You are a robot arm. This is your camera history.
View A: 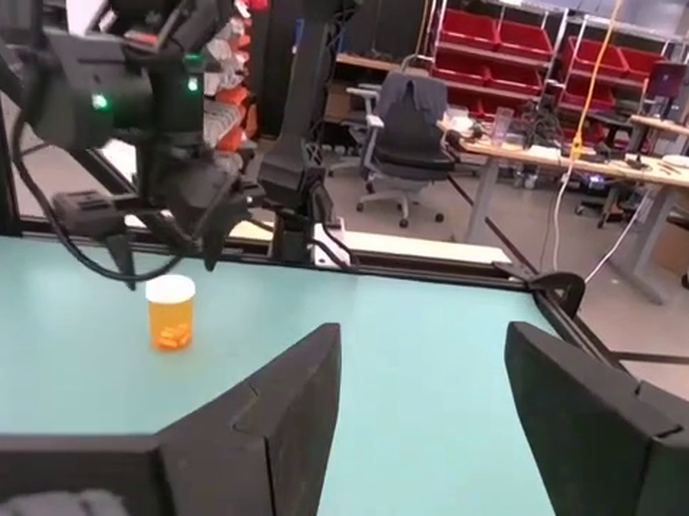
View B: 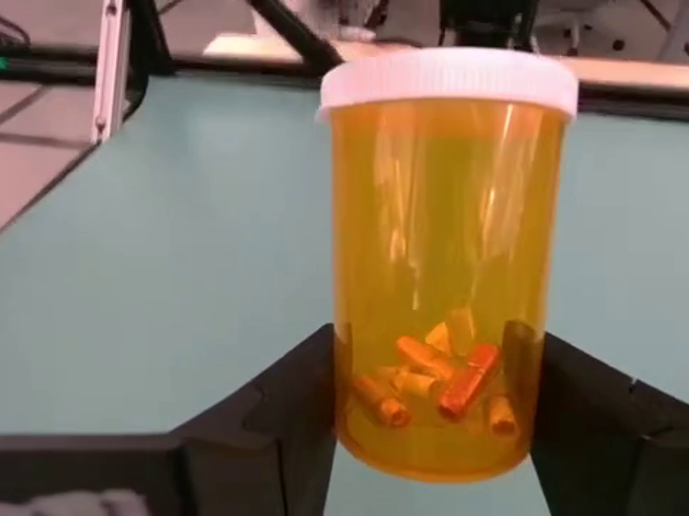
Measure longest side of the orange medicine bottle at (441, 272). 69 millimetres
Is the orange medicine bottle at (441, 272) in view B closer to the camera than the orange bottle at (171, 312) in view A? Yes
